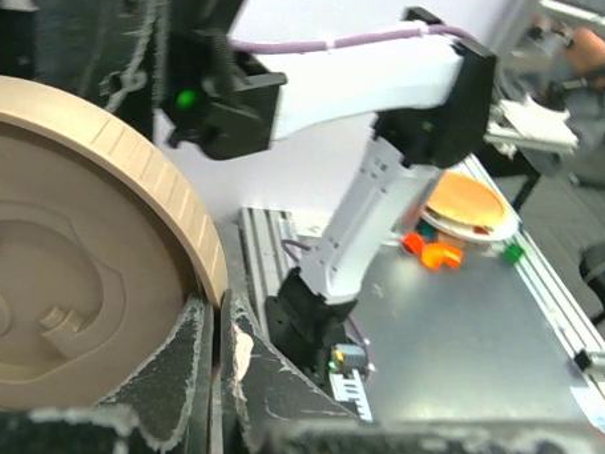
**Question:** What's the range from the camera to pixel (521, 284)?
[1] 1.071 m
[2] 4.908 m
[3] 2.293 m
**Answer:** 1

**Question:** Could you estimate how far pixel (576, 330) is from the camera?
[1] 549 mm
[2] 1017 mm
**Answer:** 2

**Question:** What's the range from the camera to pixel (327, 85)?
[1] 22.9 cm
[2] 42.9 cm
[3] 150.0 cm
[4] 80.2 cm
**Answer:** 2

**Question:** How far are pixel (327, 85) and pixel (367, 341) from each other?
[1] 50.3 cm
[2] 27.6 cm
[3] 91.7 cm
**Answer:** 1

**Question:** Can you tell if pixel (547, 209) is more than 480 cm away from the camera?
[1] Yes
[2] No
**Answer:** 2

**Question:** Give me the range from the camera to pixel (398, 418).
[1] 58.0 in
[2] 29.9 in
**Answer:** 2

